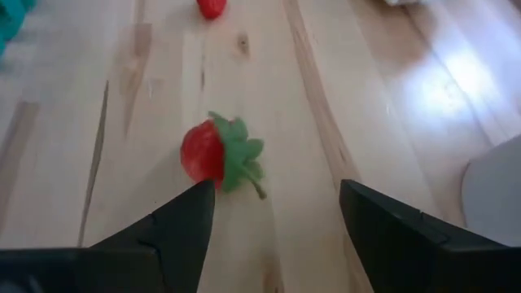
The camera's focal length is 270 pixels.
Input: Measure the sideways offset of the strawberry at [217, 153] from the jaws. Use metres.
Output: Maybe 0.031 metres left.
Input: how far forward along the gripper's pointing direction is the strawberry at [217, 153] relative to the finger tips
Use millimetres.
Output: Roughly 24 millimetres.
